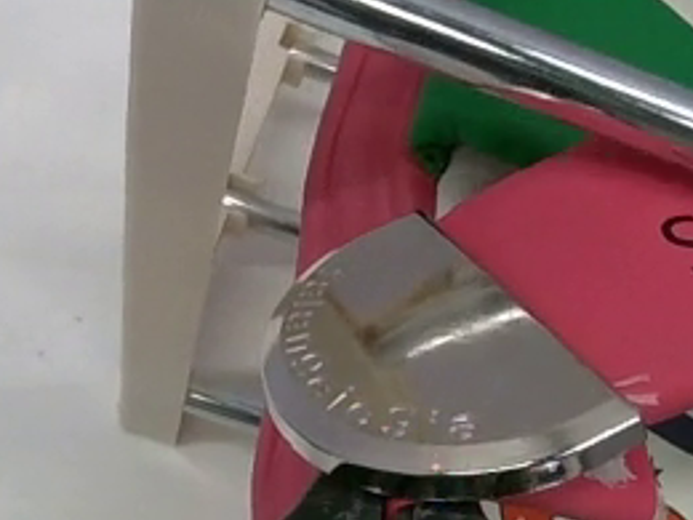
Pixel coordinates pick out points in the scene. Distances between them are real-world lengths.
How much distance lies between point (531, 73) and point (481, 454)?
0.050 m

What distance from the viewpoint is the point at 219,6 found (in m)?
0.136

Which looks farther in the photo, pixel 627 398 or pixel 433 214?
pixel 433 214

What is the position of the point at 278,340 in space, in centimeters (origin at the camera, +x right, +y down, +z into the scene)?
(-0.8, 1.0, 12.9)

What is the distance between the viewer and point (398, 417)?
117 mm

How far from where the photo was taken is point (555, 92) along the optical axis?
0.437 feet

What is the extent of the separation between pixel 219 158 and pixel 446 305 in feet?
0.173

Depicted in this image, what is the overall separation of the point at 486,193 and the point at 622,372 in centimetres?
3.4

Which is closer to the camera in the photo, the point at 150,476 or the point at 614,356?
the point at 614,356

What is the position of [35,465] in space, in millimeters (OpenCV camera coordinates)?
(-82, 55, 282)

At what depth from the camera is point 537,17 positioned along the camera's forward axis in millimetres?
166

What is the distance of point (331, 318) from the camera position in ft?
0.427

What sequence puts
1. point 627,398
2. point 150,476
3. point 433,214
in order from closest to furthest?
1. point 627,398
2. point 433,214
3. point 150,476

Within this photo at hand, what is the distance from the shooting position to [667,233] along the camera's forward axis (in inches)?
5.38

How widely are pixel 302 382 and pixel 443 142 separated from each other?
5.1 centimetres

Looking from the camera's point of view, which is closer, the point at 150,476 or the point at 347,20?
the point at 347,20

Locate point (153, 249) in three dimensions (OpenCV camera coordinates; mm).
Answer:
(-35, -2, 197)

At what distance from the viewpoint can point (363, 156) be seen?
0.521 ft

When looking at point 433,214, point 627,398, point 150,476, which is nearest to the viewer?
point 627,398

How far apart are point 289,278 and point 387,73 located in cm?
16.1

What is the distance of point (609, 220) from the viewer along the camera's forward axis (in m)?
0.138

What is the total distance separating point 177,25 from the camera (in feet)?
0.460
